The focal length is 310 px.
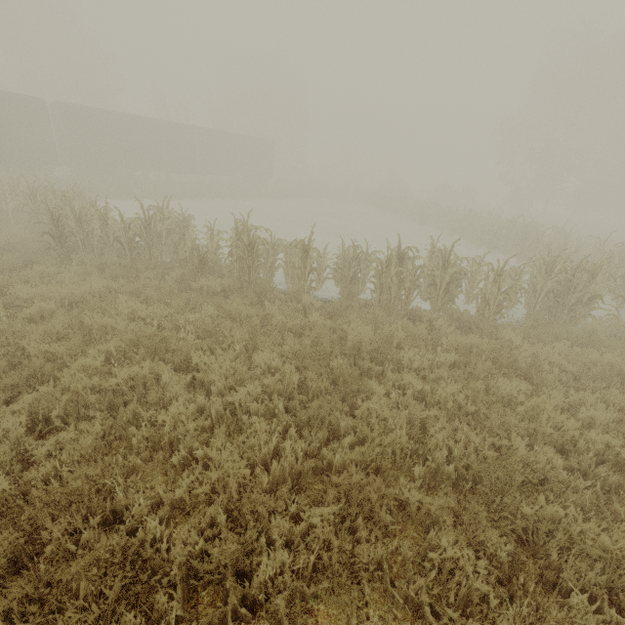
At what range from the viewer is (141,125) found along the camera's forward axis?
2367 centimetres

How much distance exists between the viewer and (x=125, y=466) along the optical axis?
3.36 metres

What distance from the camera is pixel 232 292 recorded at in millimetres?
8031

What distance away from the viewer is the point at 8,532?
257 centimetres

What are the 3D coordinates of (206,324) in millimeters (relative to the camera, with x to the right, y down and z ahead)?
(-1915, 221, 5648)

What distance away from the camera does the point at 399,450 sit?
3652mm

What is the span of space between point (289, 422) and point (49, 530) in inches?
93.8

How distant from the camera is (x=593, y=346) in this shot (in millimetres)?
6824

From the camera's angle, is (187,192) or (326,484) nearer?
(326,484)

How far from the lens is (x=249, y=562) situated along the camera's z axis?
258 cm

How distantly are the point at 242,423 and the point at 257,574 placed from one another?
1.83m

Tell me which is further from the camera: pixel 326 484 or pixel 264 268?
pixel 264 268

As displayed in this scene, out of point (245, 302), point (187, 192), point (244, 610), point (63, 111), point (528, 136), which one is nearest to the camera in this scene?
point (244, 610)

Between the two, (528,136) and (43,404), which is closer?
(43,404)

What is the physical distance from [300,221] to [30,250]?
17.0m

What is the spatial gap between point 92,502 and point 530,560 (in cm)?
424

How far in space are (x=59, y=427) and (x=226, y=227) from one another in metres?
16.8

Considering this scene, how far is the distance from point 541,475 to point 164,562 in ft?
12.4

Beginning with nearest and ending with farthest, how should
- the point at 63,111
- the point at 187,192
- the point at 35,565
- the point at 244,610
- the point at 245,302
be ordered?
1. the point at 244,610
2. the point at 35,565
3. the point at 245,302
4. the point at 63,111
5. the point at 187,192

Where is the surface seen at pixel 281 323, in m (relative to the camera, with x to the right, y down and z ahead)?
(-0.63, 0.23, 6.42)
